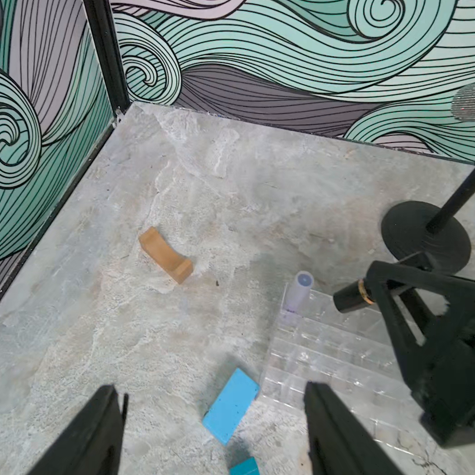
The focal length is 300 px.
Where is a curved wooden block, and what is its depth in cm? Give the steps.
Pixel: (172, 261)
Opposite edges: (143, 232), (188, 275)
Apparent span = sqrt((188 - 143)^2 + (275 - 232)^2) = 62 px
True span: about 8.1 cm
Depth = focal length * true span / apparent span = 300 * 8.1 / 62 = 39.2 cm
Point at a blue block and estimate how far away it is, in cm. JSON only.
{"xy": [226, 412], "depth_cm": 28.2}
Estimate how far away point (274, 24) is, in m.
0.465
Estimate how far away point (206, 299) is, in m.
0.374
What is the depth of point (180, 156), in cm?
51.3
